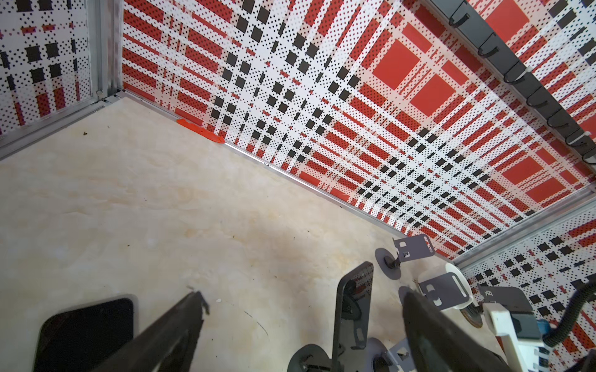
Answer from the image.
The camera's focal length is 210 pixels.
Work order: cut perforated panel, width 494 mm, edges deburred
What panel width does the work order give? 494 mm
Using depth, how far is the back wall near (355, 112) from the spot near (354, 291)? 16in
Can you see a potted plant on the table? No, there isn't one.
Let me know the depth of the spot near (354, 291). 9in
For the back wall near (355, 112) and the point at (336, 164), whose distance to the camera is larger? the point at (336, 164)
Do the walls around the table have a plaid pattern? Yes, they do.
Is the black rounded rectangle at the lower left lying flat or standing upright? It is lying flat on the table.
